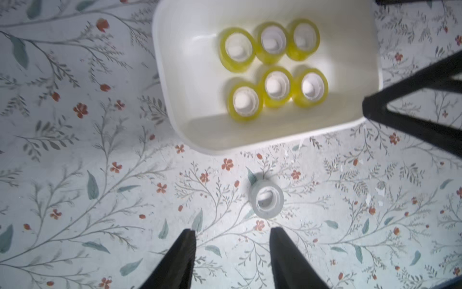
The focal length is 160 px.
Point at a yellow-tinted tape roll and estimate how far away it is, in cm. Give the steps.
Location: (304, 39)
Endpoints: (287, 39), (319, 40)
Span in pixels = √((319 - 287)² + (40 - 39)²) = 32 px
True span ≈ 4.6 cm
Distance = focal length × true span / span in pixels = 160 × 4.6 / 32 = 23.0 cm
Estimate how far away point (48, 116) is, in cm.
20.0
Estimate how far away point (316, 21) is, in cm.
23.8
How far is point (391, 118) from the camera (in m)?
0.110
